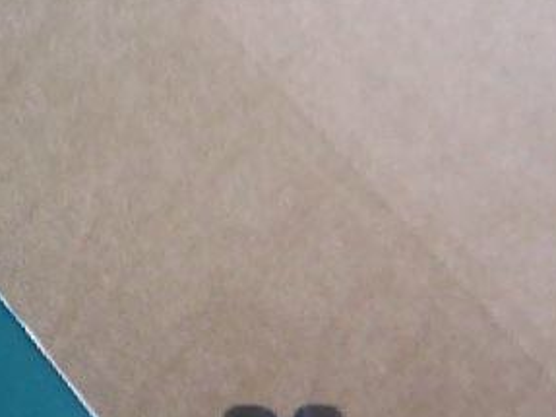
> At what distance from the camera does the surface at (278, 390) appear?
9.4 inches
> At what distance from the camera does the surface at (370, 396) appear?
9.2 inches
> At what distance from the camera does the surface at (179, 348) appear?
9.7 inches
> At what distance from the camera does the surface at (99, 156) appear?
10.1 inches
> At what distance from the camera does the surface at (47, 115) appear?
10.3 inches
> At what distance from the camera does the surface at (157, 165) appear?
10.0 inches
